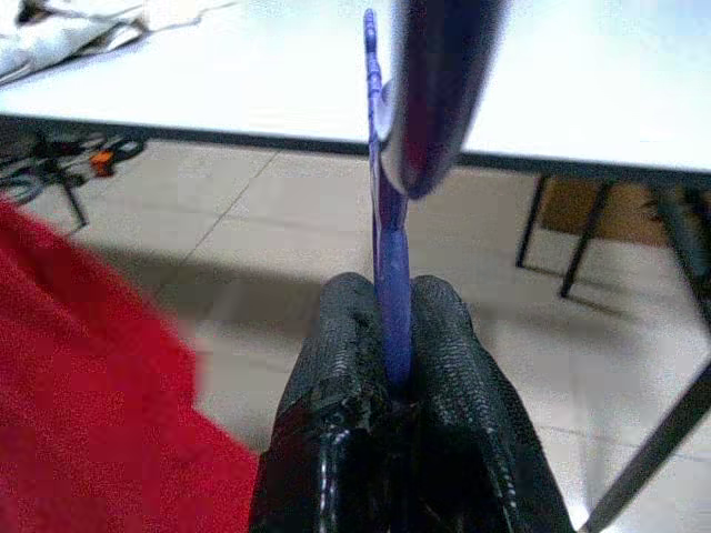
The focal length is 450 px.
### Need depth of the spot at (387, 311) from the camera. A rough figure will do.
7 cm

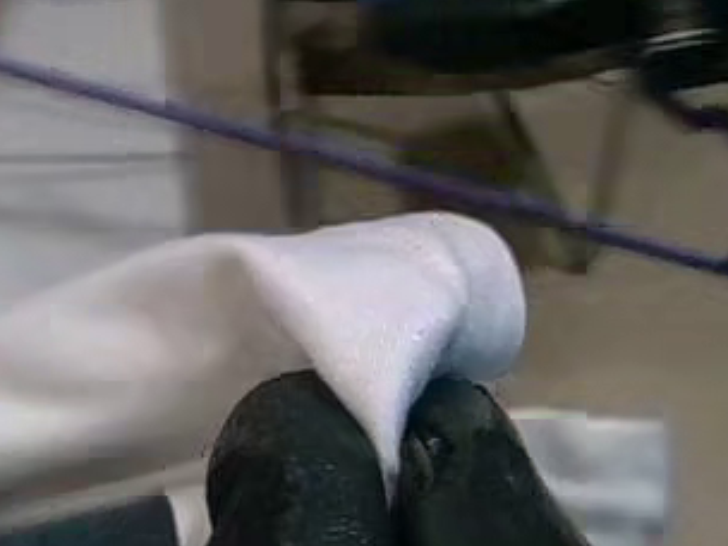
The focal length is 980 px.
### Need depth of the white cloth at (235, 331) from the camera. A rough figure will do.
10 cm

